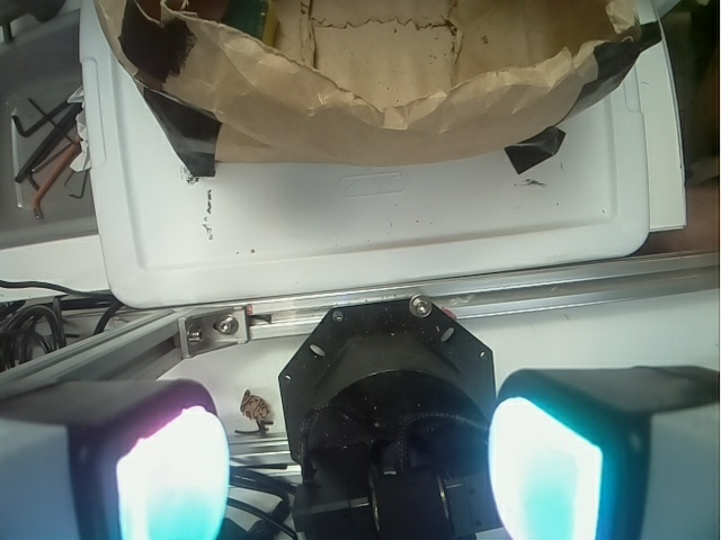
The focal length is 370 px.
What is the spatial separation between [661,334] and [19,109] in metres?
0.720

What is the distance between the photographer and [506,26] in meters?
0.260

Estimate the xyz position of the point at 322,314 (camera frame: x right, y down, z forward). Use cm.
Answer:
(-1.6, 3.3, 31.1)

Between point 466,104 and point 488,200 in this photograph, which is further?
point 488,200

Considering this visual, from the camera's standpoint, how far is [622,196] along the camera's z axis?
0.290 meters

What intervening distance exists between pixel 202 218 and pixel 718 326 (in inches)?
18.82

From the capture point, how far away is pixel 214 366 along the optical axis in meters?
0.350

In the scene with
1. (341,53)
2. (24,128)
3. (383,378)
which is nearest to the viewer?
(383,378)

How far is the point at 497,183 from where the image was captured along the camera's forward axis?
293 mm

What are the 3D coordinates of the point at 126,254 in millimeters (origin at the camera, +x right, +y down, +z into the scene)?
(-185, -17, 313)

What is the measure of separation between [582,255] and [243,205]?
0.918 feet

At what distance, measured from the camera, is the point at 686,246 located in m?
0.295

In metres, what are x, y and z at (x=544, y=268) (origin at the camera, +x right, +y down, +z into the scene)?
(0.167, -0.005, 0.301)

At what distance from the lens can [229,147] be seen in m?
0.238

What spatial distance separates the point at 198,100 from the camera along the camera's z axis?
0.559 ft

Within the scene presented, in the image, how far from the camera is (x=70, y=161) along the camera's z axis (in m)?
0.393

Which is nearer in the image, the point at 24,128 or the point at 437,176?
the point at 437,176

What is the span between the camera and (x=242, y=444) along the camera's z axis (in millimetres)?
355

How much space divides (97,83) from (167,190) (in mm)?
114

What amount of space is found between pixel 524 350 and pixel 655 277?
0.127 meters

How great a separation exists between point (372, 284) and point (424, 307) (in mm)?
45

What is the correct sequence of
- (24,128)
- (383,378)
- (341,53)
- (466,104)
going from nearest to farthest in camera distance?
(466,104) < (383,378) < (341,53) < (24,128)

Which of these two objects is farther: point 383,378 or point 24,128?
point 24,128
